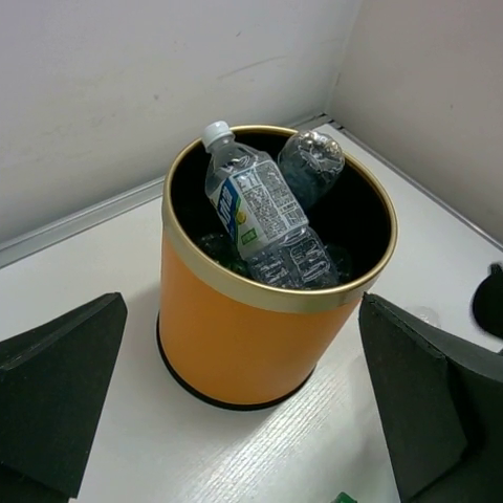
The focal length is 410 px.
lateral correction for the labelled bottle at <260, 214> = Right.
the labelled bottle at <260, 214> depth estimate = 0.369m.
range to the bin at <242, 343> from gripper tips = 0.247m.
